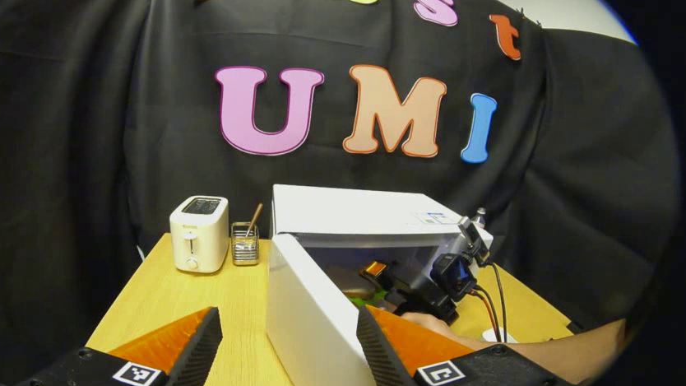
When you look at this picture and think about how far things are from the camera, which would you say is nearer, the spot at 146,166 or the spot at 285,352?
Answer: the spot at 285,352
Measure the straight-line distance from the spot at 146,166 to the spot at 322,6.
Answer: roughly 79.1 centimeters
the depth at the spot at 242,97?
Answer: roughly 66.1 centimeters
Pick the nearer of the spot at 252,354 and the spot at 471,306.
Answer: the spot at 252,354
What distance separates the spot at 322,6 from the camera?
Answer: roughly 62.2 centimeters
